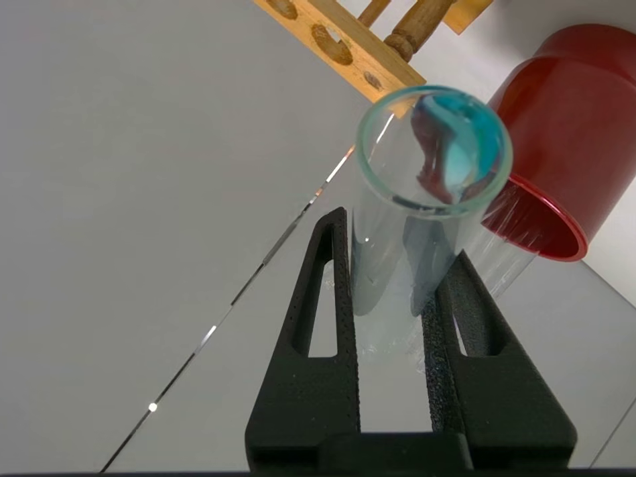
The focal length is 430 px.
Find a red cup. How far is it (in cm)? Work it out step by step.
Pixel: (585, 128)
Endpoints: (498, 90), (634, 178)
Apparent span = √((634 - 498)² + (178 - 90)²) = 162 px
True span ≈ 7.4 cm
Distance from the camera = focal length · true span / apparent span = 430 · 7.4 / 162 = 19.6 cm
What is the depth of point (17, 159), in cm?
34.9
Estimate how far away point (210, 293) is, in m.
0.384
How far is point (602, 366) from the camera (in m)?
0.468
